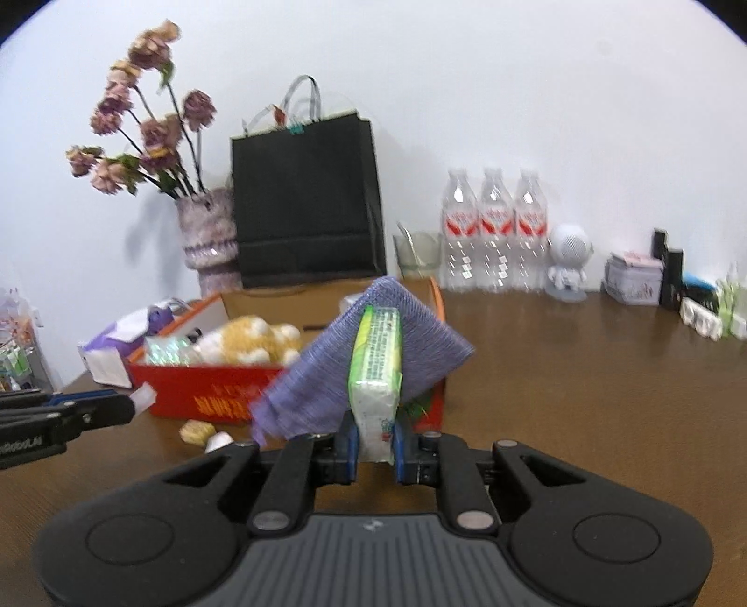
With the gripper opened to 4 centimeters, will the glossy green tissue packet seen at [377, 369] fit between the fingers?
yes
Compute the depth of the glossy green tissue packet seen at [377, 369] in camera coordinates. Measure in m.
about 0.125 meters
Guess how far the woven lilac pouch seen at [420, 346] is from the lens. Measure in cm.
about 17.2 centimeters
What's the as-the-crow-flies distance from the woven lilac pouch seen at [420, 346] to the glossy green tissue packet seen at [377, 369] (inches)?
about 2.1 inches
